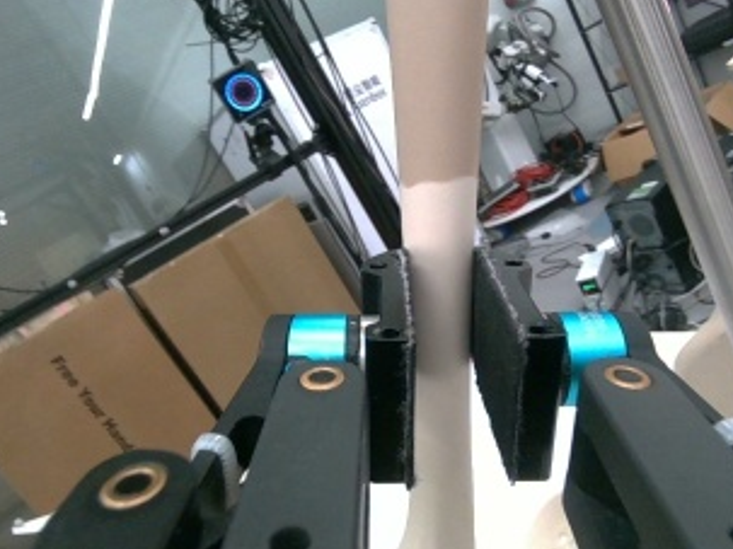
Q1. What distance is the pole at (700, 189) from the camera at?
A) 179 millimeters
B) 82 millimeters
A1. A)

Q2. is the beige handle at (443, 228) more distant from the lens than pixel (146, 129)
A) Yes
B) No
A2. B)

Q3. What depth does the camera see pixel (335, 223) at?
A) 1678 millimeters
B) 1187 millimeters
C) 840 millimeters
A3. A)

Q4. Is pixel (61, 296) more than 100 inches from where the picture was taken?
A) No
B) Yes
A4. A)

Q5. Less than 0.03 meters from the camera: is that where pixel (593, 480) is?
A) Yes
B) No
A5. B)

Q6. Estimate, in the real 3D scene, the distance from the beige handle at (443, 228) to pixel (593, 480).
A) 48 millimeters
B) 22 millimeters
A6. A)

